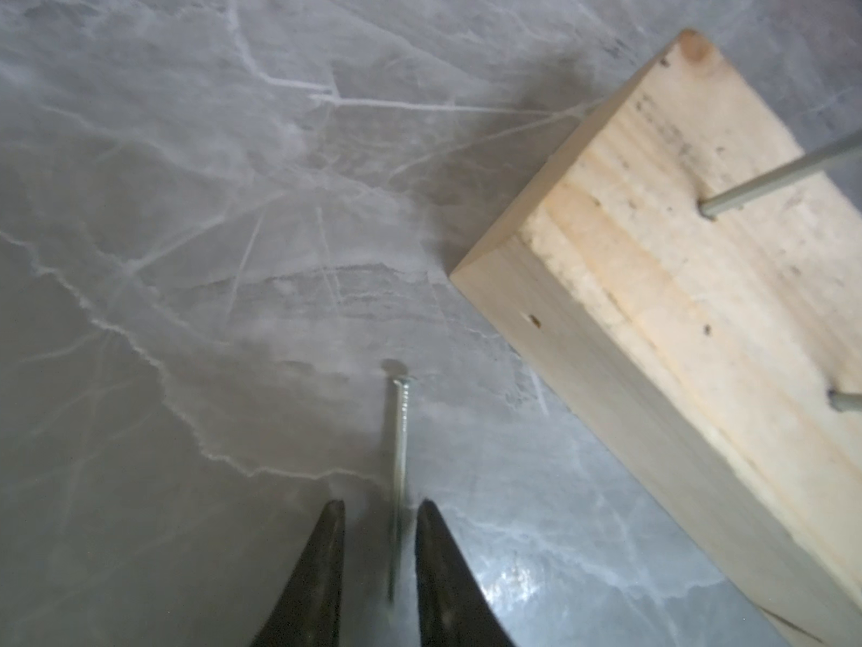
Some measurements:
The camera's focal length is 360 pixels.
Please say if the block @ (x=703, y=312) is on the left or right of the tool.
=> Right.
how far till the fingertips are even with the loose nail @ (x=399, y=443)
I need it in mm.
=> Around 17 millimeters.
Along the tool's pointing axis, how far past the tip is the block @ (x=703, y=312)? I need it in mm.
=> Around 12 millimeters.
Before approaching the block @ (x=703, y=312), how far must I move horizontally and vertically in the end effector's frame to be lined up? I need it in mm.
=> Right 75 millimeters; up 52 millimeters.
